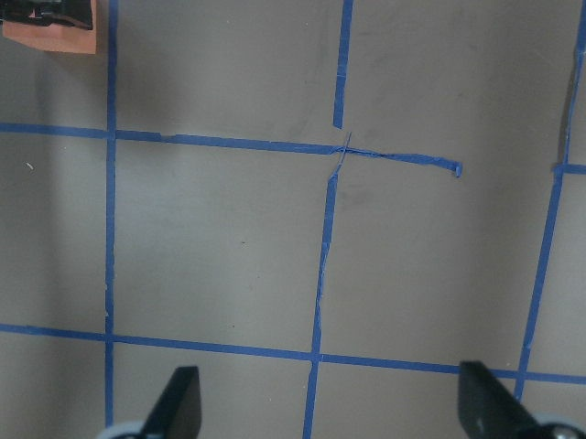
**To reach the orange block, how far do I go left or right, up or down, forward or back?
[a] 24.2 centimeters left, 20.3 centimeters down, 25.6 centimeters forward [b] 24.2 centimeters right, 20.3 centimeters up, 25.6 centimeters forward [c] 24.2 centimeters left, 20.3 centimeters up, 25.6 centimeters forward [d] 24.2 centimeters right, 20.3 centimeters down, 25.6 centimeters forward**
c

